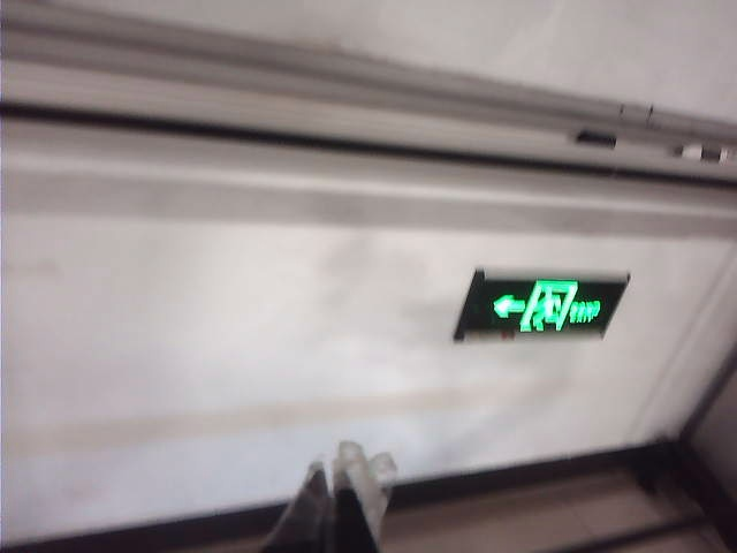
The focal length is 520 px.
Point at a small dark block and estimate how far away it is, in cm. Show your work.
Position in the image: (595, 139)
Opposite edges: (576, 135), (615, 141)
Apparent span = √((615 - 576)² + (141 - 135)²) = 39 px
Actual span ≈ 3.5 cm
Depth = focal length × actual span / apparent span = 520 × 3.5 / 39 = 46.7 cm
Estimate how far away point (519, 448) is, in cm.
133.0
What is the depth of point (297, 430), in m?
1.021
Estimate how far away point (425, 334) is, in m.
1.002
